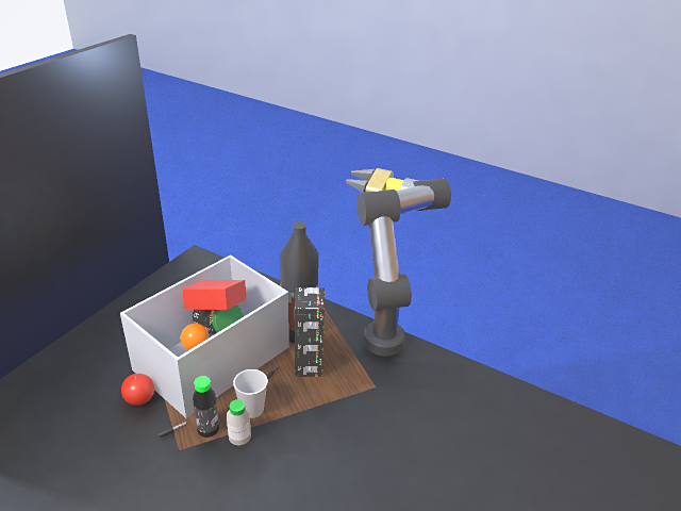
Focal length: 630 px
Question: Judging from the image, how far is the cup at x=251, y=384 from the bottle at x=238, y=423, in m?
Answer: Estimated: 0.12 m.

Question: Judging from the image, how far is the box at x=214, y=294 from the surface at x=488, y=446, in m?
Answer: Estimated: 0.66 m.

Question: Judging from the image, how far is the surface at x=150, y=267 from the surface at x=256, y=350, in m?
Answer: Estimated: 0.65 m.

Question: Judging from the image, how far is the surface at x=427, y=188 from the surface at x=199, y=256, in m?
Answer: Estimated: 0.68 m.

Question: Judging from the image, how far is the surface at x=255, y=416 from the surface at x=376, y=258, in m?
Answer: Estimated: 0.43 m.

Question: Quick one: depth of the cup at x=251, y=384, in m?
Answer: The cup at x=251, y=384 sits about 1.35 m away.

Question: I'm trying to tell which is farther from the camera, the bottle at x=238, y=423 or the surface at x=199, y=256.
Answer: The surface at x=199, y=256, I'd say.

